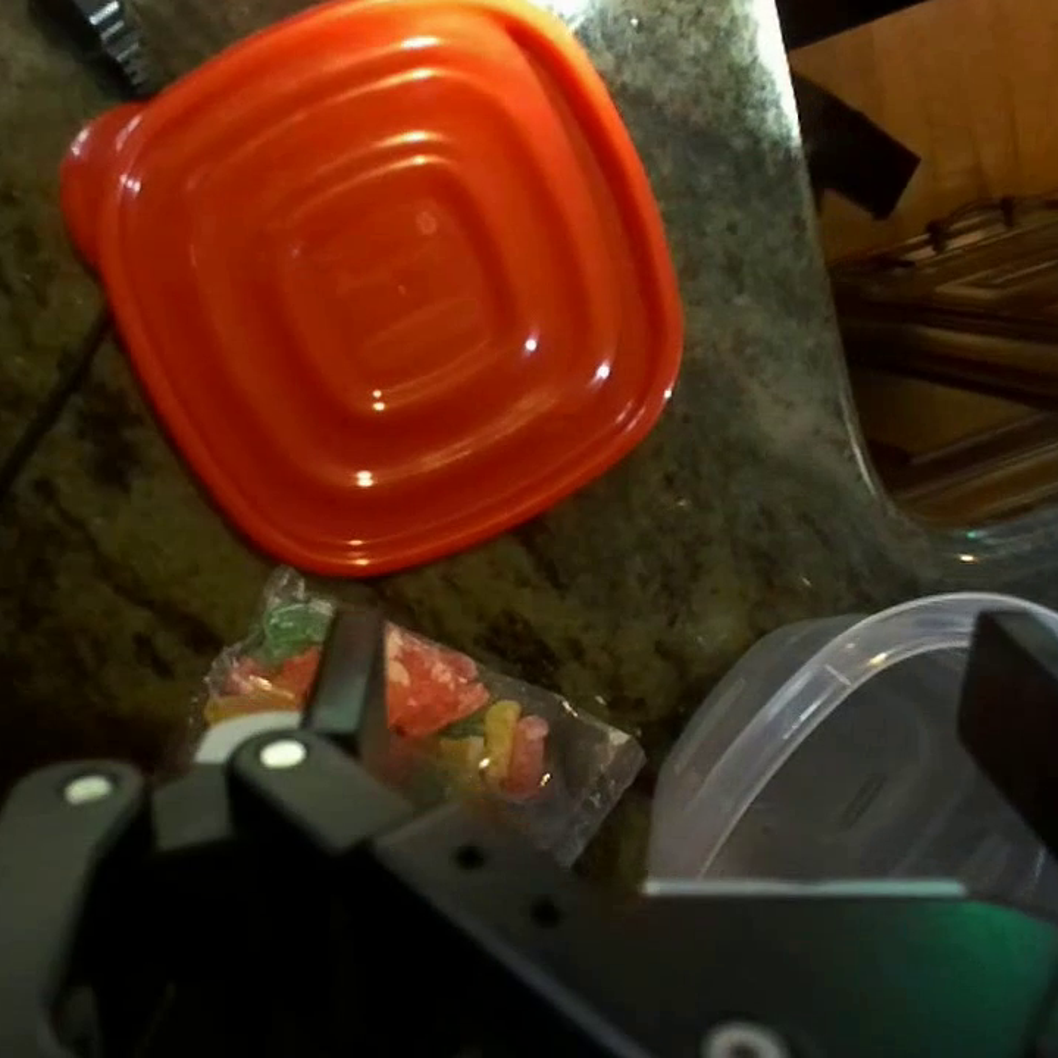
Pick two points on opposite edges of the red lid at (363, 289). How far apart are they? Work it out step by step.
True size: about 15.7 cm
Opposite edges: (149, 391), (638, 160)
Size in pixels = sqrt((638 - 149)^2 + (391 - 160)^2) = 541 px
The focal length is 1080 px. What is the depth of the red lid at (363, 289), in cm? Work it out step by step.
Depth = focal length * true size / size in pixels = 1080 * 15.7 / 541 = 31.3 cm
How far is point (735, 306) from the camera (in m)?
0.342
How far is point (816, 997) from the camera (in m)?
0.083
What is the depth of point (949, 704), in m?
0.374
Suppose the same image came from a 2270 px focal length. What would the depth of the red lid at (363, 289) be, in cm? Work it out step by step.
Depth = focal length * true size / size in pixels = 2270 * 15.7 / 541 = 65.9 cm
